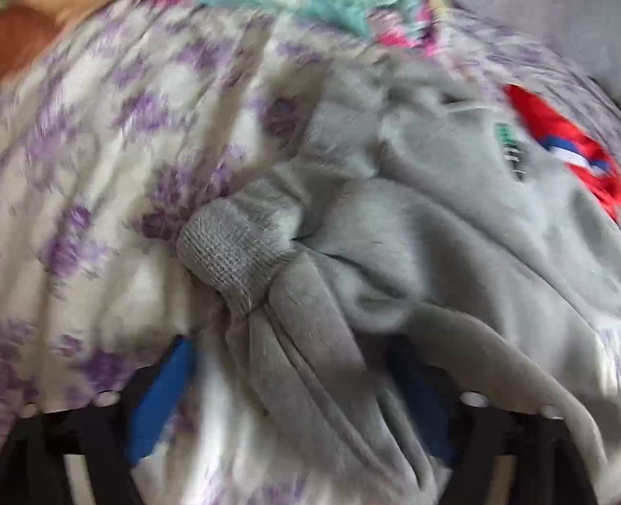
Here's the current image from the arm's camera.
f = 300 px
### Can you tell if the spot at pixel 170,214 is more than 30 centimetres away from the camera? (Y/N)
N

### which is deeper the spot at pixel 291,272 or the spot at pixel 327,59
the spot at pixel 327,59

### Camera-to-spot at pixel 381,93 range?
about 16.8 centimetres

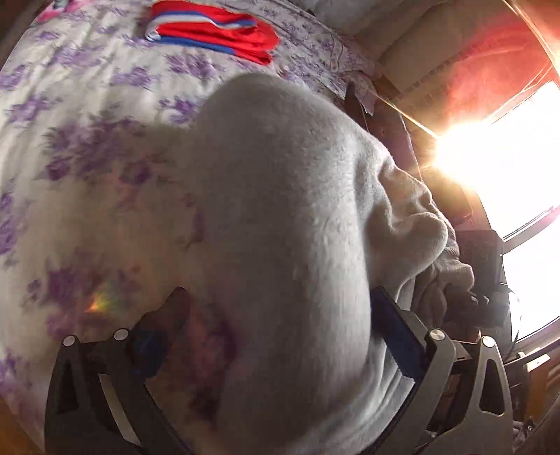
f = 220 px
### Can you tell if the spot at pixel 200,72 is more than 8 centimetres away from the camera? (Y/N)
Y

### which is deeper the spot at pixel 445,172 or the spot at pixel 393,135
the spot at pixel 445,172

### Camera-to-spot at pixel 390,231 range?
about 10.9 centimetres

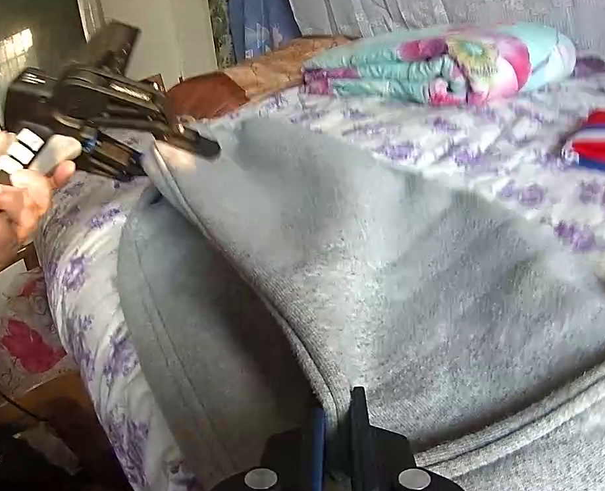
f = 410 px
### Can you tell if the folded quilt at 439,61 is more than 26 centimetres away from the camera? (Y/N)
Y

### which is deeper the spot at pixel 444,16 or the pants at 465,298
the spot at pixel 444,16

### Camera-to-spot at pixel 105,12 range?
about 144.6 centimetres

